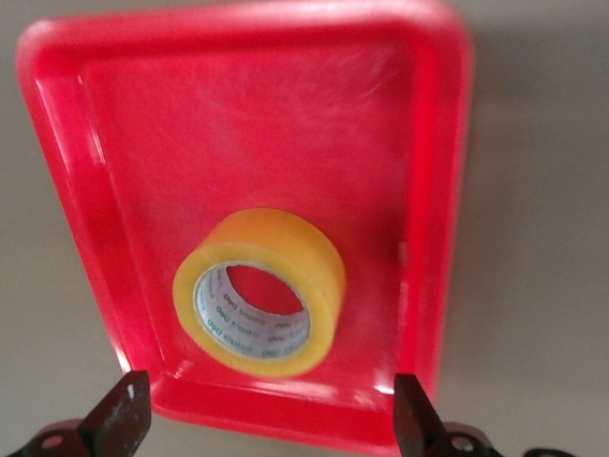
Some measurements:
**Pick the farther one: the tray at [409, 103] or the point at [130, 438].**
the tray at [409, 103]

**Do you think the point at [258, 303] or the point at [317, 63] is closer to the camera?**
the point at [317, 63]

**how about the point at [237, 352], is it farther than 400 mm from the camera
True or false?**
false

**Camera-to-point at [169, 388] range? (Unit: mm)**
394 mm

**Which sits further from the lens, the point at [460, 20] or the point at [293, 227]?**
the point at [293, 227]

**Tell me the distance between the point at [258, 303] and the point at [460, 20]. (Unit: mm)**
238 mm

